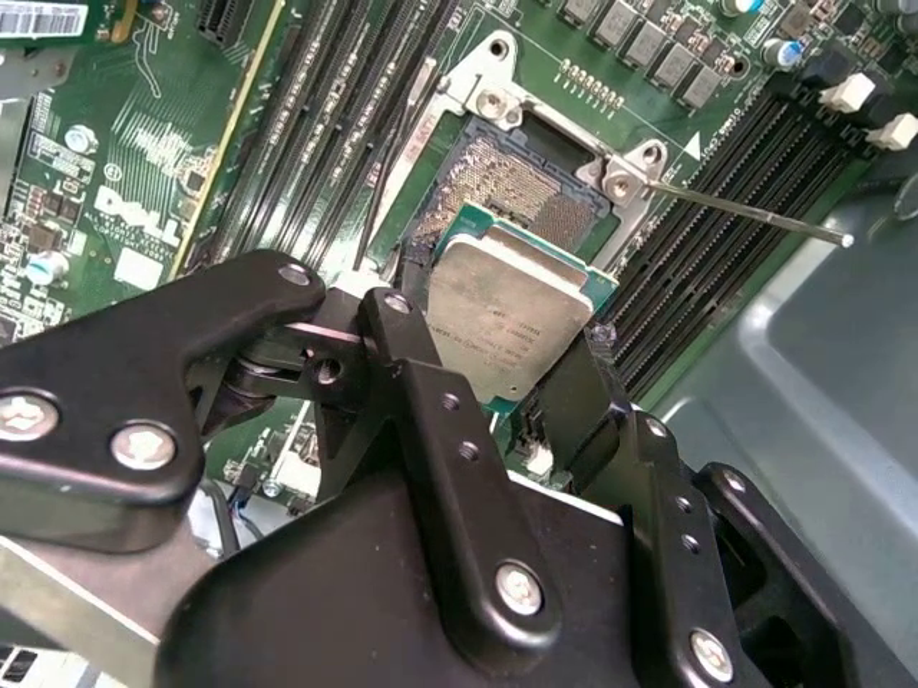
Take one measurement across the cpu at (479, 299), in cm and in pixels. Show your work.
Physical size ≈ 4.3 cm
Edges: (431, 269), (564, 352)
Size in the image = √((564 − 431)² + (352 − 269)²) = 157 px
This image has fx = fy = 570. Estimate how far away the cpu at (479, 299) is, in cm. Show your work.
Depth = focal length × physical size ÷ size in the image = 570 × 4.3 ÷ 157 = 15.6 cm
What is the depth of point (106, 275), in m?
0.186
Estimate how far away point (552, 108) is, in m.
0.165
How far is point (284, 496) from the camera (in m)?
0.234
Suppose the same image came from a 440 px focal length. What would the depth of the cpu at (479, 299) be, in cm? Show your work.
Depth = focal length × physical size ÷ size in the image = 440 × 4.3 ÷ 157 = 12.1 cm
